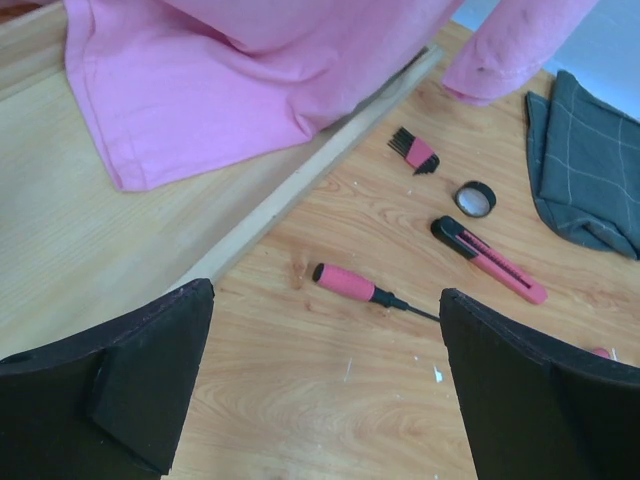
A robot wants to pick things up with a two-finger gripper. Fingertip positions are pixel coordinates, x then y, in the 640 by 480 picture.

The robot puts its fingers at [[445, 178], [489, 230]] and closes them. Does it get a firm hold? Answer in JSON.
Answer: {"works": true}

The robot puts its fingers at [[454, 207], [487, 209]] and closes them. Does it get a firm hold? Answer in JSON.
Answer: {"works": true}

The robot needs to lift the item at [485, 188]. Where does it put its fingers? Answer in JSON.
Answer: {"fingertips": [[448, 183], [489, 221]]}

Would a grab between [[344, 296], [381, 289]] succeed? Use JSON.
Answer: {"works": false, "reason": "too_narrow"}

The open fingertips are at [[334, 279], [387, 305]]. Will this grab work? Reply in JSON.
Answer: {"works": false, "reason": "too_narrow"}

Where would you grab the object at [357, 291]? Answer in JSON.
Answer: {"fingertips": [[358, 313], [367, 272]]}

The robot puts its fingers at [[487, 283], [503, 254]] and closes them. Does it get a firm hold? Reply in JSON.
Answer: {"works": true}

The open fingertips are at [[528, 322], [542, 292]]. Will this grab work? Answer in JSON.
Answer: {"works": false, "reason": "off_balance"}

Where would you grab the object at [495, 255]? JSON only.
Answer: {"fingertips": [[483, 279], [493, 246]]}

